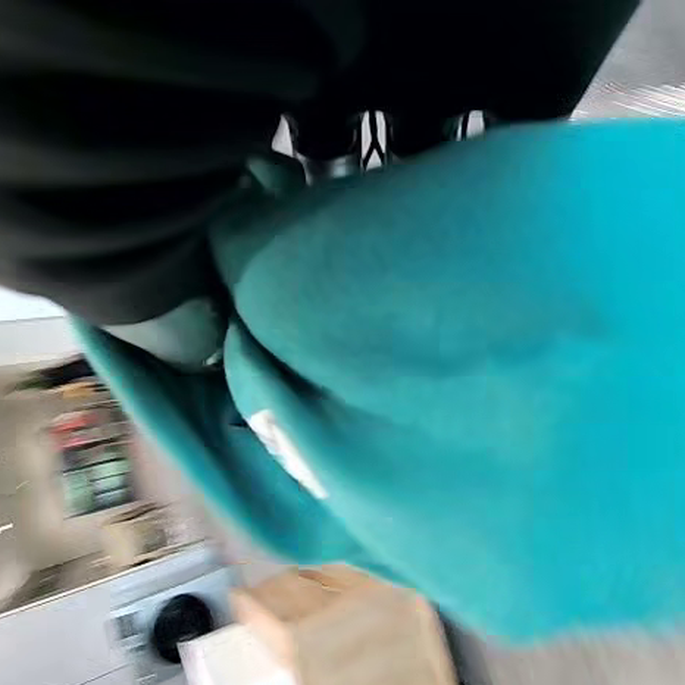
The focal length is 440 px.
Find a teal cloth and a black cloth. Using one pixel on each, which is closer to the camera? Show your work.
Teal cloth: at (554, 356), depth ≈ 7.8 cm
Black cloth: at (93, 125), depth ≈ 4.4 cm
Compare the depths: 4.4 < 7.8
Closer: black cloth
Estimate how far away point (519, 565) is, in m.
0.086
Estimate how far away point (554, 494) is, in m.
0.082
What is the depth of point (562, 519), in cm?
8.3
